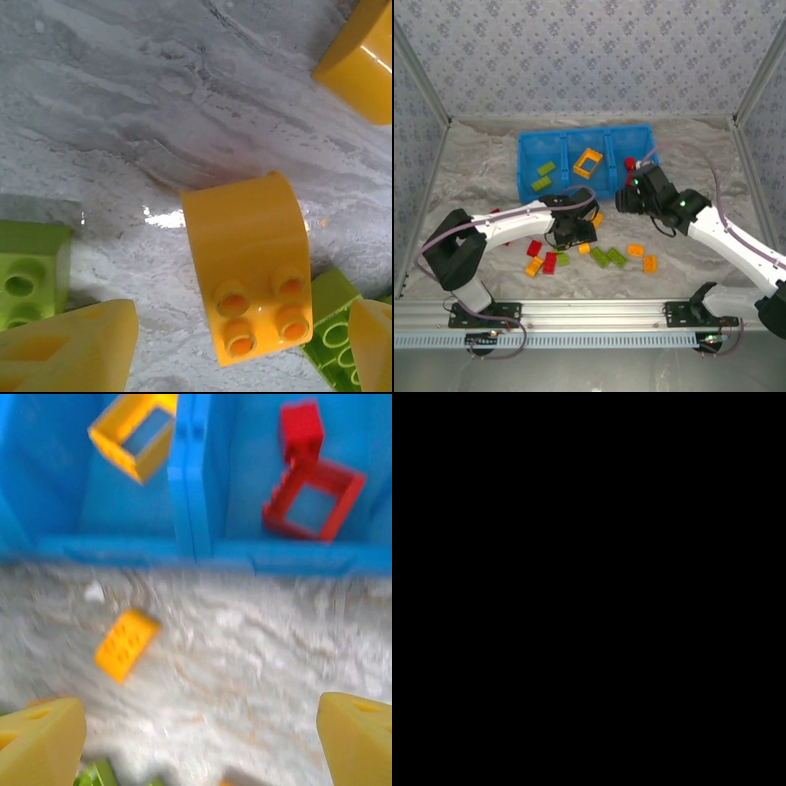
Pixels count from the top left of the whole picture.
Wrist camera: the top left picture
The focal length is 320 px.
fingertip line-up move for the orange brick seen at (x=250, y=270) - Right 0 cm / up 2 cm
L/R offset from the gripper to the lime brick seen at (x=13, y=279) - Left 7 cm
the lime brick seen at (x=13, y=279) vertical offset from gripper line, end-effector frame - Up 1 cm
